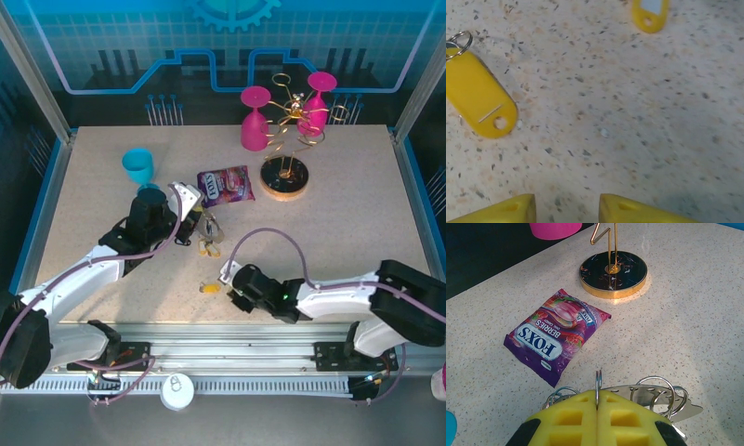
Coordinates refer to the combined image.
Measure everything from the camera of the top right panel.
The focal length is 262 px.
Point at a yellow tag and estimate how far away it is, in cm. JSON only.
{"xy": [470, 91], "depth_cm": 11.9}
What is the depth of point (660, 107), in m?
0.136
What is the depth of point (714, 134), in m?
0.136
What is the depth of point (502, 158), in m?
0.117
